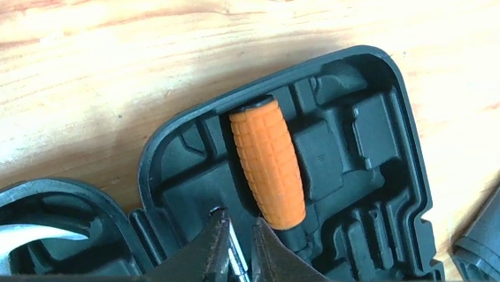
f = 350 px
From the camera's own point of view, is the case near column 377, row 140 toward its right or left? right
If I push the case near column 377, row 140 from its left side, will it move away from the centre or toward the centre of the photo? away from the centre
